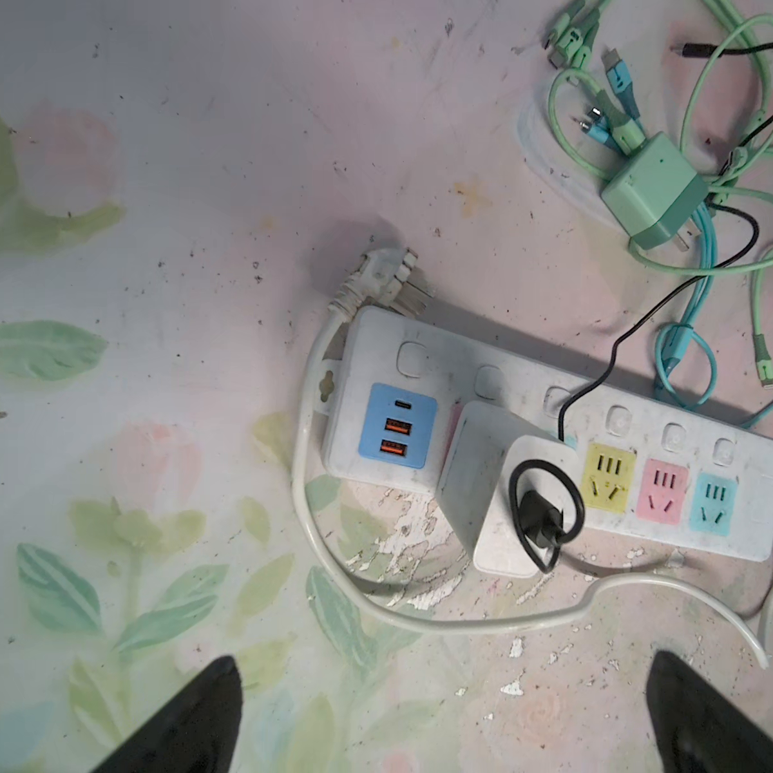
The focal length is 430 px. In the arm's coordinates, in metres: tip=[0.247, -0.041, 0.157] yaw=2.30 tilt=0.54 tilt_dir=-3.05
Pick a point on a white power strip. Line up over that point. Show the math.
White power strip: at (683, 478)
Going straight down, the gripper lands at: (344, 511)
Offset right in the picture ≈ 0.202 m
Offset up in the picture ≈ 0.010 m
Picture right, in the arm's axes = (cos(yaw), sin(yaw)) = (cos(2.30), sin(2.30)) = (-0.666, 0.746)
Picture up, in the arm's axes = (-sin(yaw), cos(yaw)) = (-0.746, -0.666)
Move = offset right × picture right + offset up × picture up = 0.202 × (-0.666, 0.746) + 0.010 × (-0.746, -0.666) = (-0.142, 0.144) m
New position = tip + move = (0.247, -0.041) + (-0.142, 0.144) = (0.105, 0.103) m
Distance to move = √((-0.142)² + 0.144²) = 0.202 m
Lined up before moving (within 0.02 m)? 0.202 ≥ 0.02, so no
